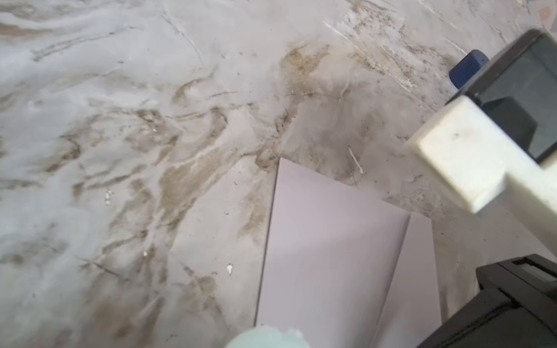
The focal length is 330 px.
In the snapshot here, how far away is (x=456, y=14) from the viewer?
0.40 m

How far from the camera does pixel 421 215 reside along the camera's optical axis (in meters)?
0.22

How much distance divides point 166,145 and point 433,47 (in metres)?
0.29

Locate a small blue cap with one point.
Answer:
(468, 67)

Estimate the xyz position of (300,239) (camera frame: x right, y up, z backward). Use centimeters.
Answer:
(1.1, -3.3, -17.0)

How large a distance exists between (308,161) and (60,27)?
0.459ft

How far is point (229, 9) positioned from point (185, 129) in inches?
3.94

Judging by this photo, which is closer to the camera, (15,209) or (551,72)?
(551,72)

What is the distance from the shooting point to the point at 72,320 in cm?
11.3

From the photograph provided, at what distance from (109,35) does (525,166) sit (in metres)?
0.19

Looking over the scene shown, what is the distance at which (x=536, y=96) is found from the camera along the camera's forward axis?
10.2 centimetres

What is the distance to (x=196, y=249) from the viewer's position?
5.70 inches

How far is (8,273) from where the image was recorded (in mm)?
113

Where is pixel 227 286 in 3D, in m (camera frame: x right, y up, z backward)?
(-0.023, -0.047, -0.142)

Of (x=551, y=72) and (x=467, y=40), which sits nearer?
(x=551, y=72)

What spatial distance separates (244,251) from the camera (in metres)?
0.15

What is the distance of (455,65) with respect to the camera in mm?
341

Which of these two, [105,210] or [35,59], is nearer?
[105,210]
